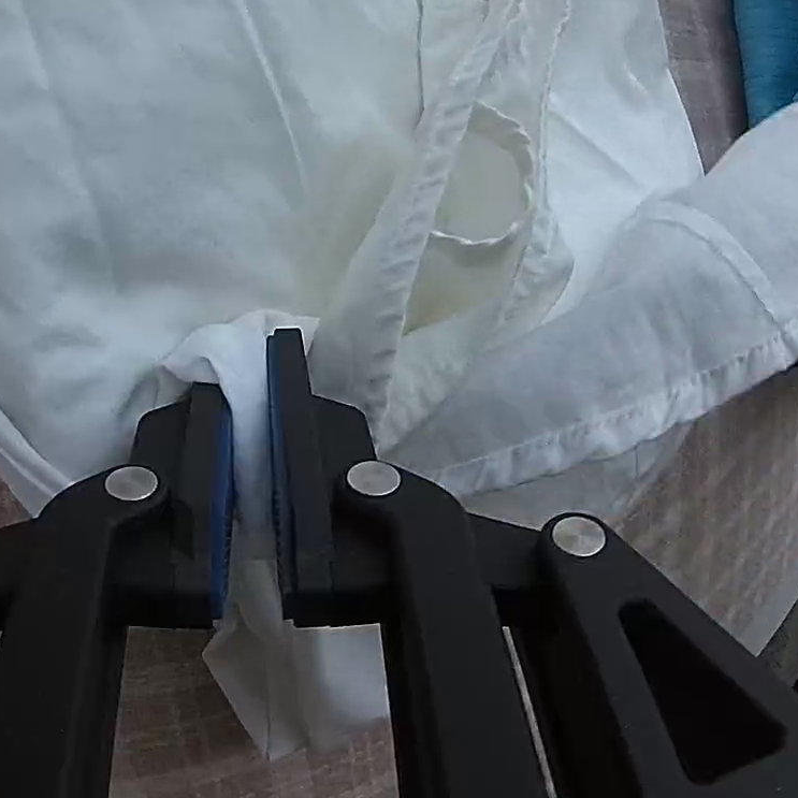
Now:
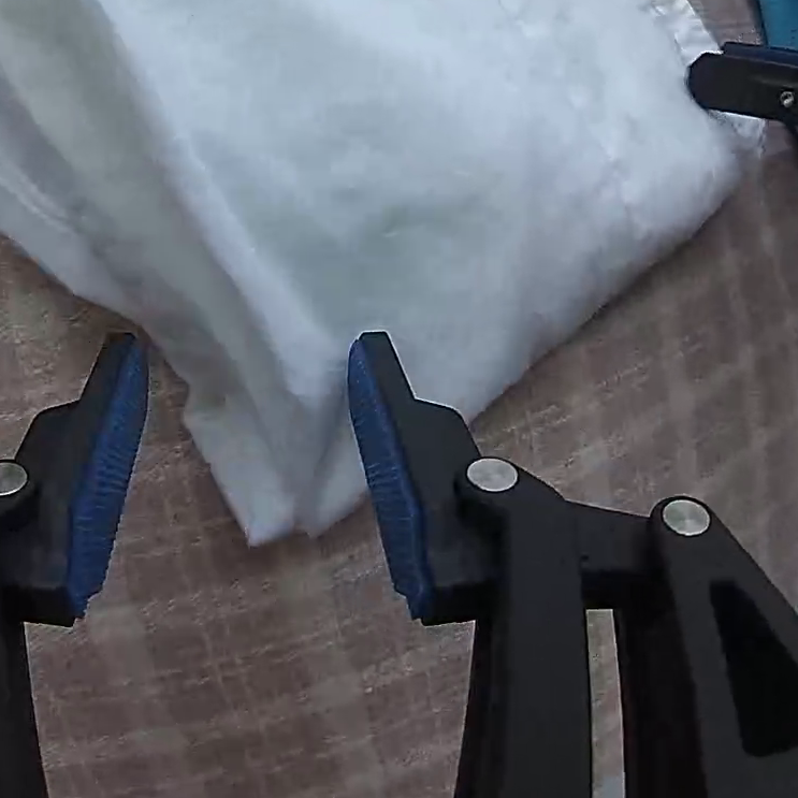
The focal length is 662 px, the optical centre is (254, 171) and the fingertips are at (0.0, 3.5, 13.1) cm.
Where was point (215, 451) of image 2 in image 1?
[221, 668]
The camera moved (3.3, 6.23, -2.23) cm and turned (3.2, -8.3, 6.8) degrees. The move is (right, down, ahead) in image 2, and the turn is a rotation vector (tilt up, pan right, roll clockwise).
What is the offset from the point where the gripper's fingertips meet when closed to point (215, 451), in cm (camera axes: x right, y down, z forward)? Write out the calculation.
In image 1: (221, 668)
Lens distortion: too large to triangulate
Estimated depth ~ 13.2 cm
Right of the camera ~ -0.8 cm
Down from the camera ~ 6.0 cm
From the fingertips = (right, down, depth) - fingertips = (-0.8, 6.0, 13.2) - (0.0, 3.5, 13.1) = (-0.8, 2.5, 0.1) cm
Between the fingers? no
